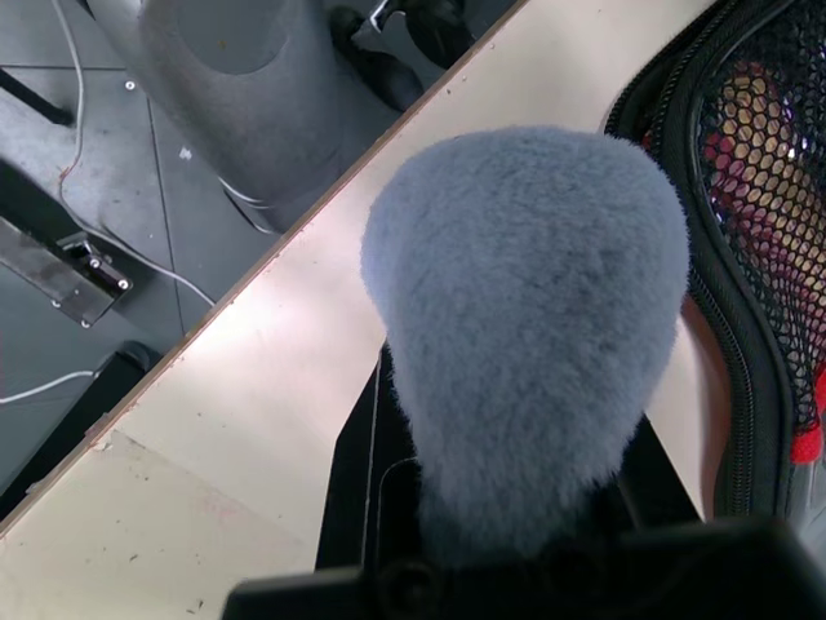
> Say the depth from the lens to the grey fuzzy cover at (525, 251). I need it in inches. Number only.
2.2
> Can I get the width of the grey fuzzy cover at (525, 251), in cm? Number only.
3.6
